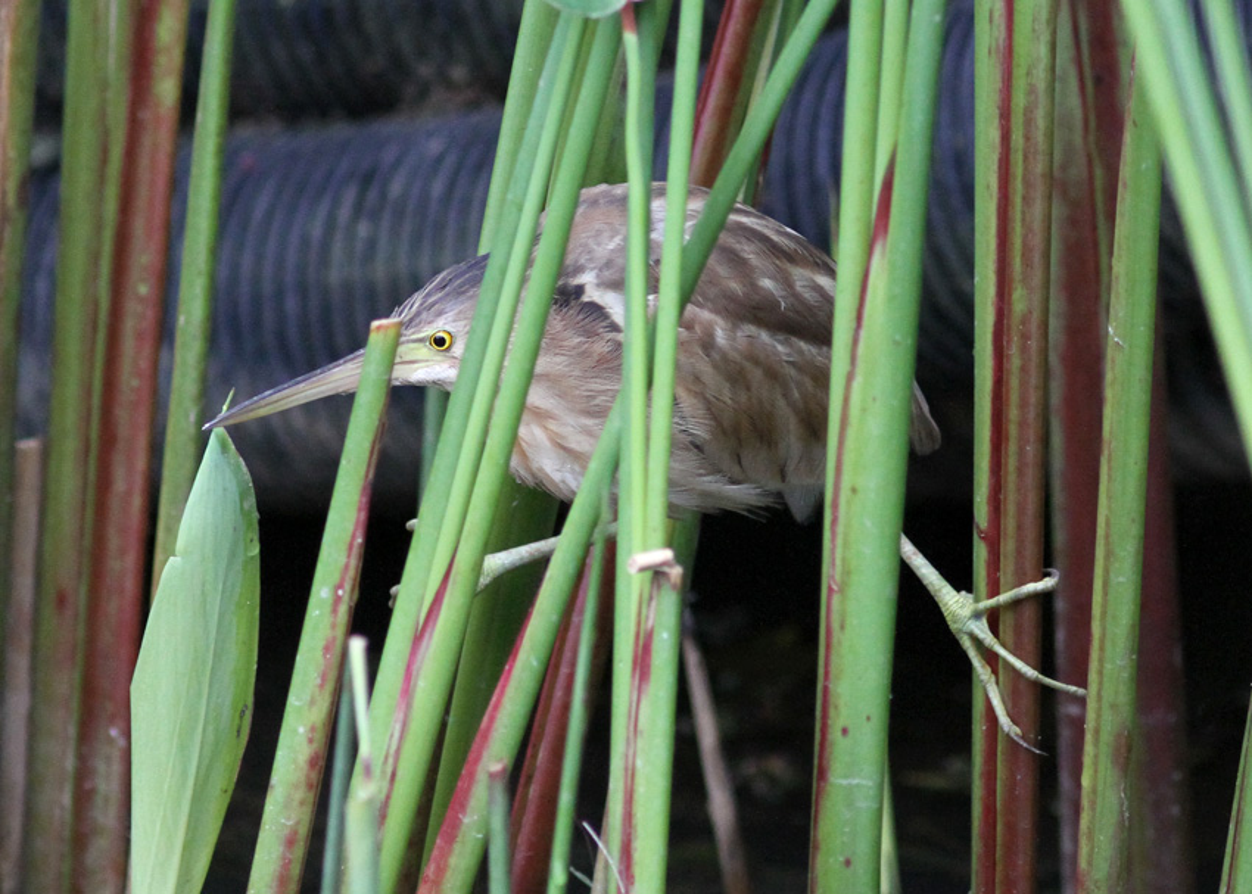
more remote of point (x=1020, y=511) and the yellow bittern at (x=716, y=367) ... yellow bittern at (x=716, y=367)
dist point (x=5, y=176) to the yellow bittern at (x=716, y=367) (millimeters) ... 236
measured depth of point (x=5, y=176) (millimeters) ... 450
